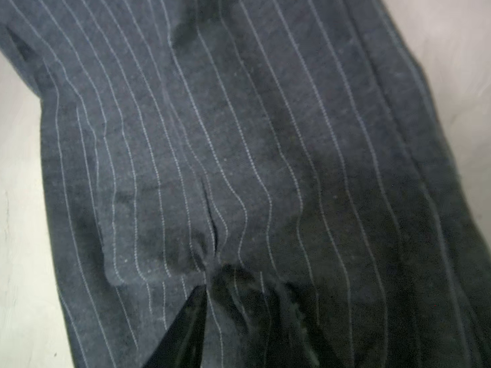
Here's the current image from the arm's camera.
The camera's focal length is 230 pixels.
With a tolerance of 0.029 meters, is the gripper pointed at the fabric at (241, 137)? (Y/N) Answer: N
How far should I advance the hand so its fingertips are level with the fabric at (241, 137) in metres? Answer: The forward offset of the fabric at (241, 137) from the gripper's fingertips along the approach axis is 0.025 meters.
